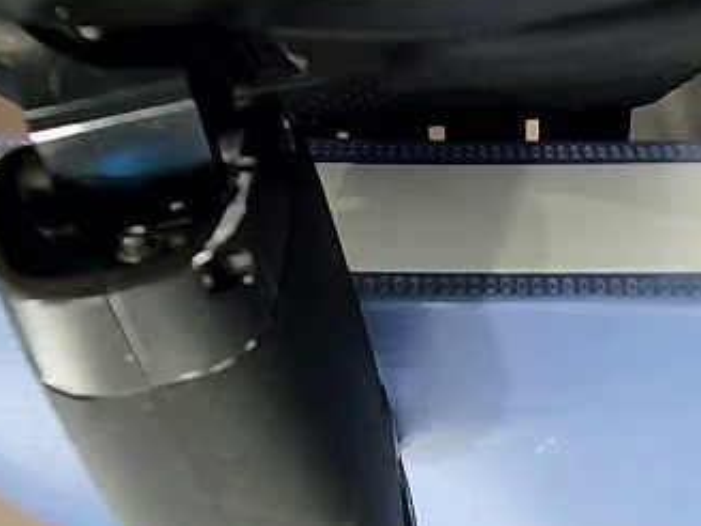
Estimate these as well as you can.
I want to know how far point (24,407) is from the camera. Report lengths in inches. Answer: about 4.5 in
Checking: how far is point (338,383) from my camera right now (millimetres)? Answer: about 72 mm
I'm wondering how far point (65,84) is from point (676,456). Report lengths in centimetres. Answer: about 10.5 cm
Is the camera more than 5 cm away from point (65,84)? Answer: yes
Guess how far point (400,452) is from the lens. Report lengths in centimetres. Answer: about 11.1 cm
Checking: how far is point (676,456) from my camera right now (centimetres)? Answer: about 10.5 cm
